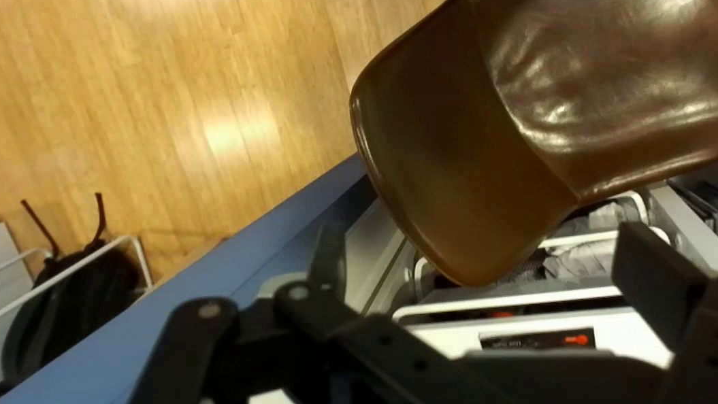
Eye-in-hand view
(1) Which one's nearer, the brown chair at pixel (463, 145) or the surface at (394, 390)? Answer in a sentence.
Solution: The surface at (394, 390) is nearer the lens.
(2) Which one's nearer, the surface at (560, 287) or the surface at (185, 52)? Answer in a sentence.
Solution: The surface at (560, 287) is nearer the lens.
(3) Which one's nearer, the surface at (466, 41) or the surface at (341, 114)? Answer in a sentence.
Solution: The surface at (466, 41) is nearer the lens.
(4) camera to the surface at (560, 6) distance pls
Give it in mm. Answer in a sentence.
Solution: It's about 768 millimetres away.
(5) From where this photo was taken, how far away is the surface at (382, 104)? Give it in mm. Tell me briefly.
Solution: Looks like 703 millimetres.
